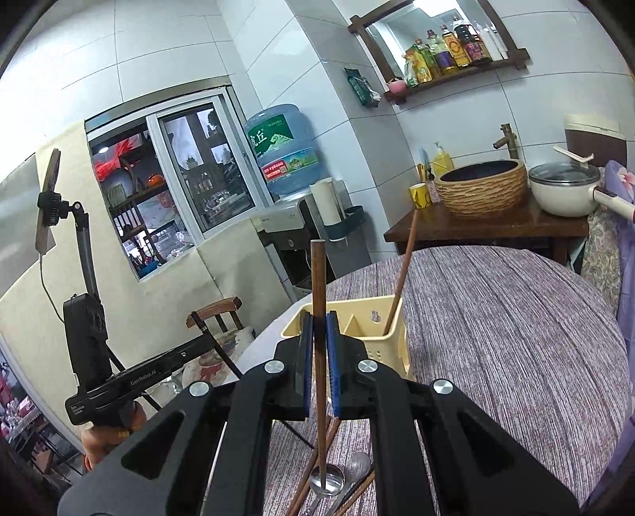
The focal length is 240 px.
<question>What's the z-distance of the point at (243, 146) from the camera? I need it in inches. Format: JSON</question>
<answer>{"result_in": 44.0}</answer>
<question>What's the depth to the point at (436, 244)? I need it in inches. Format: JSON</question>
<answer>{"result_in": 32.4}</answer>
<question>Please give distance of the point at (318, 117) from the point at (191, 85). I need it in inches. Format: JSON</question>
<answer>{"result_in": 27.4}</answer>
